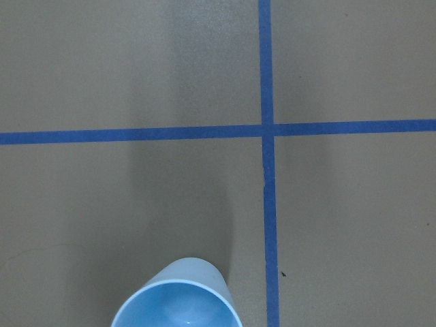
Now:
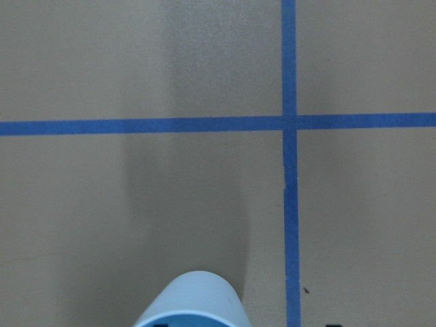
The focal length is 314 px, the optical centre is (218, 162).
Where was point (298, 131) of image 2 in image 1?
[275, 137]
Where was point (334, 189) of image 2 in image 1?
[306, 187]
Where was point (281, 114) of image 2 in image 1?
[260, 123]
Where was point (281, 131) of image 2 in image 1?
[260, 138]
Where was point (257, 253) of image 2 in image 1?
[240, 242]
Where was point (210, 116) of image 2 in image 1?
[200, 125]
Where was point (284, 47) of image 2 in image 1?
[262, 66]
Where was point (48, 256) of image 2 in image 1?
[60, 247]
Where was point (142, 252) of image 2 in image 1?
[141, 242]
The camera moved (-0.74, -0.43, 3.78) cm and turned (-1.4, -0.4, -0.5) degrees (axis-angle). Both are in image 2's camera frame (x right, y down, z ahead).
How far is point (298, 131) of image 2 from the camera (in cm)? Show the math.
Same point in image 1: (275, 137)
Lens distortion: small
Without the rotation = (275, 137) rotated by (1.4, 0.4, 0.5) degrees = (278, 130)
Parallax in x = 278 - 298 = -20 px
Pixels from centre = 278 - 218 = 60 px
Depth = (focal length * move right - pixels from centre * move ahead) / parallax = (314 * (-0.74) - 60 * 3.78) / (-20) = (-232.36 - 226.8) / (-20) = -459.16 / (-20) = 23.0 cm
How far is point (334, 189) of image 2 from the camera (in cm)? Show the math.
Same point in image 1: (306, 187)
Lens distortion: small
Without the rotation = (306, 187) rotated by (1.4, 0.4, 0.5) degrees = (308, 180)
Parallax in x = 308 - 334 = -26 px
Pixels from centre = 308 - 218 = 90 px
Depth = (focal length * move right - pixels from centre * move ahead) / parallax = (314 * (-0.74) - 90 * 3.78) / (-26) = (-232.36 - 340.2) / (-26) = -572.56 / (-26) = 22.0 cm
